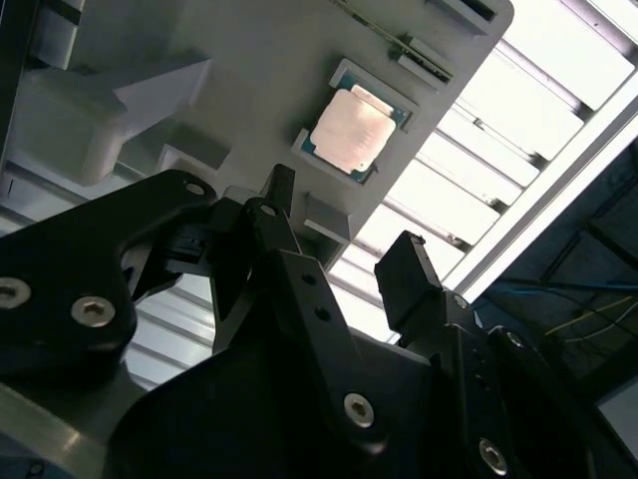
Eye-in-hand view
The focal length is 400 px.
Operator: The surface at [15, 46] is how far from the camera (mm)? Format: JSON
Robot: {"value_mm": 226}
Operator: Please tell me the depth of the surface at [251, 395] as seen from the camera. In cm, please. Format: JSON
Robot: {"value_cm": 6.6}
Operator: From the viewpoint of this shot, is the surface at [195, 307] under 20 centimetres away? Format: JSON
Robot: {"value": false}
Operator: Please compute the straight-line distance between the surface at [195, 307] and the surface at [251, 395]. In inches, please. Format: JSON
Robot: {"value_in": 11.3}
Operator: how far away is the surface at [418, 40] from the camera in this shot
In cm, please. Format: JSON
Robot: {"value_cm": 21.0}
